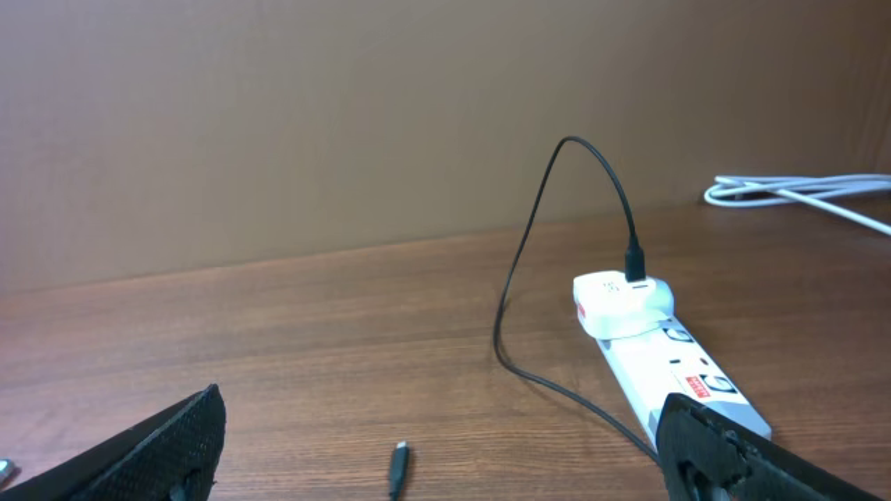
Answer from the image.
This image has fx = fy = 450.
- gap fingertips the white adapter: 273 millimeters.
